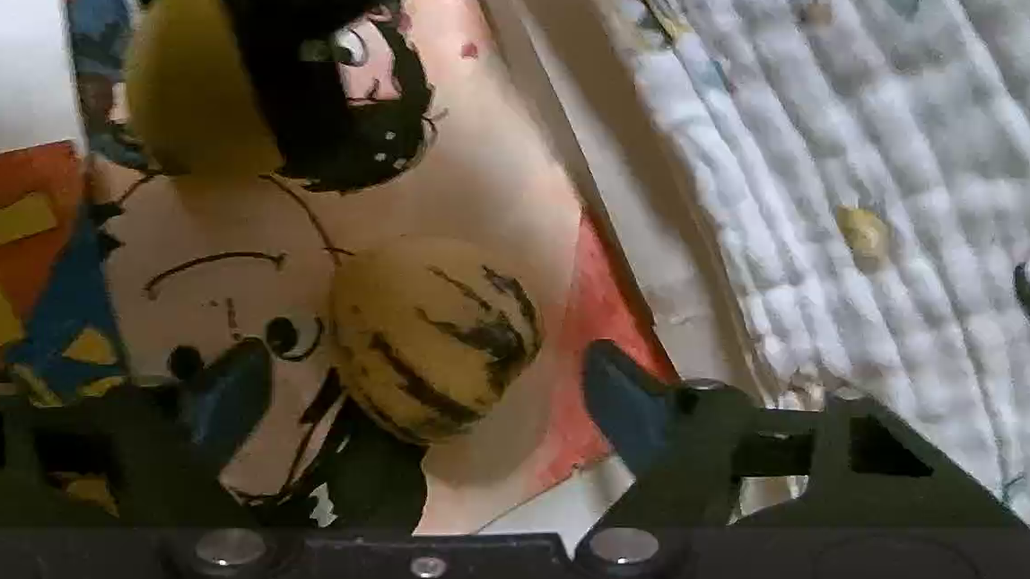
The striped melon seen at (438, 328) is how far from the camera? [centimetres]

The striped melon seen at (438, 328) sits about 14.7 centimetres away.

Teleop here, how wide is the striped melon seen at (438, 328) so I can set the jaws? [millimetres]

48 millimetres

